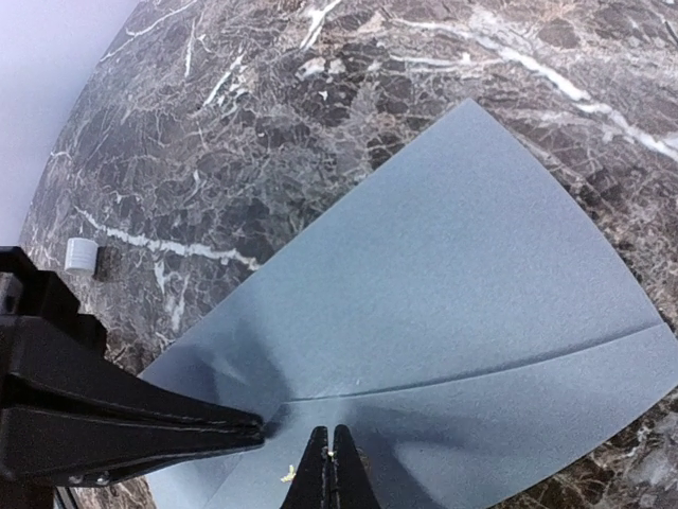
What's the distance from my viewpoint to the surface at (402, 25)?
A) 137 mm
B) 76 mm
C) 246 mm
A)
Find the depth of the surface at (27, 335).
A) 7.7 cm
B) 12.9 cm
A)
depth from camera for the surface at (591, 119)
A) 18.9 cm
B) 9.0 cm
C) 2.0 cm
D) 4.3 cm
B)
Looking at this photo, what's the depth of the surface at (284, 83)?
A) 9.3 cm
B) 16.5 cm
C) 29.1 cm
B)
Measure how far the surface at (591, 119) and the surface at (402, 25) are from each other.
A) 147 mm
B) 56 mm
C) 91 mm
C)
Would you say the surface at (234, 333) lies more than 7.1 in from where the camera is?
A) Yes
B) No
B)
